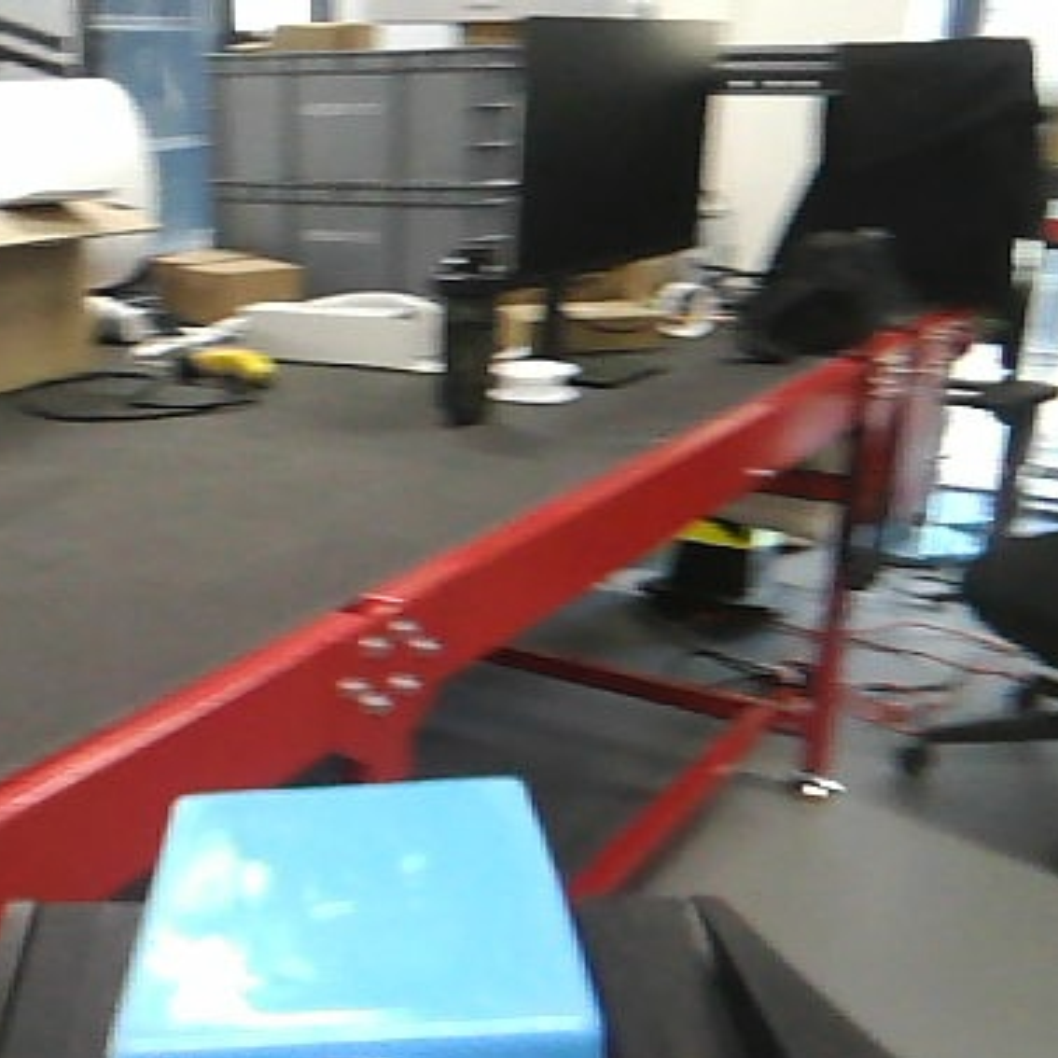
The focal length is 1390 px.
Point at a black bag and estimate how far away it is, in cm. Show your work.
Pixel: (846, 267)
Edges: (749, 302), (901, 283)
Size in pixels = sqrt((901 - 749)**2 + (302 - 283)**2) = 153 px
True size ~ 21.9 cm
Depth = focal length * true size / size in pixels = 1390 * 21.9 / 153 = 199.0 cm
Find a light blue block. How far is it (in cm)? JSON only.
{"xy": [354, 1048], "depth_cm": 8.8}
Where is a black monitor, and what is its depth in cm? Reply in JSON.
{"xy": [577, 208], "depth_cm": 176.1}
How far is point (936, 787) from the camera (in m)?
2.25
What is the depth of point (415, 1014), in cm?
9.1
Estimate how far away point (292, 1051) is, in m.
0.09
